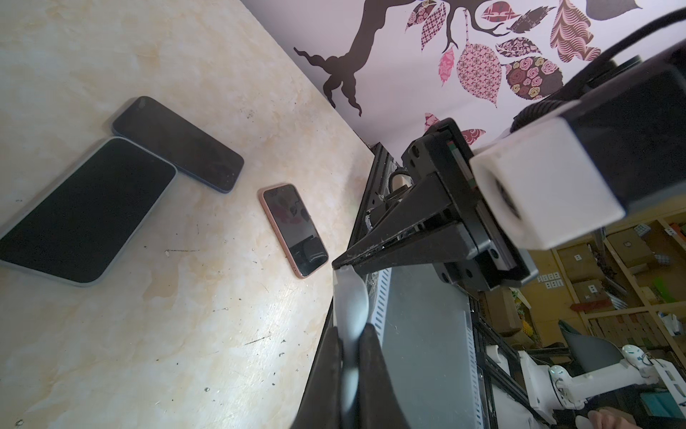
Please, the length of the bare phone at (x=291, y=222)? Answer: 0.150 m.
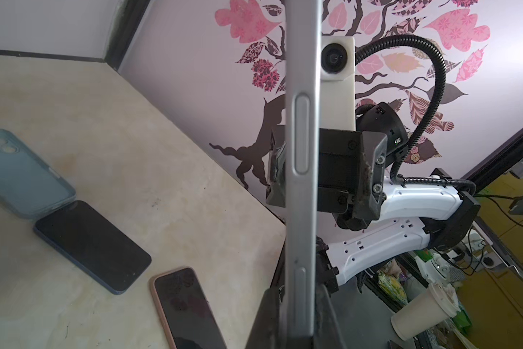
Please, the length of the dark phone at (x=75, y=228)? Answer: 0.147 m.
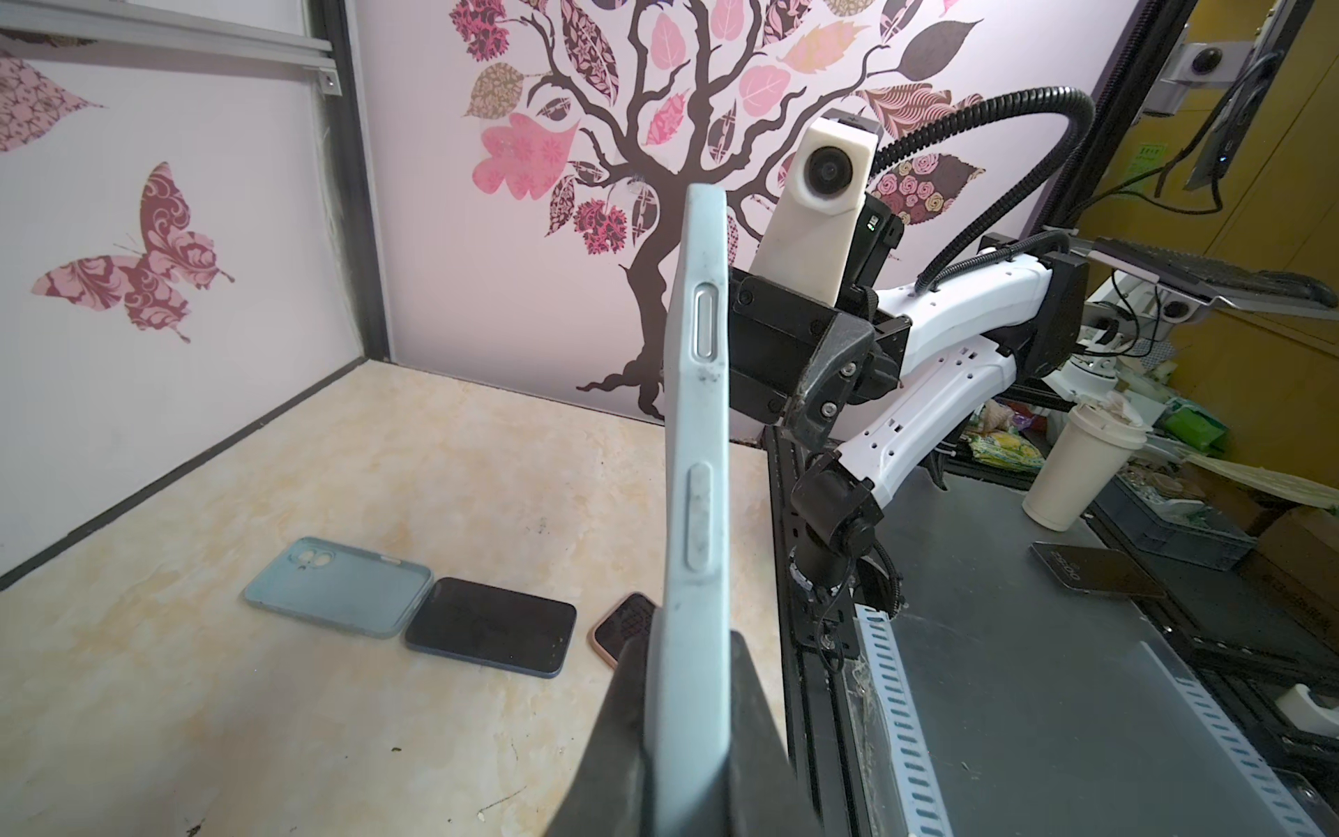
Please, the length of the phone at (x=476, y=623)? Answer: 0.149 m.
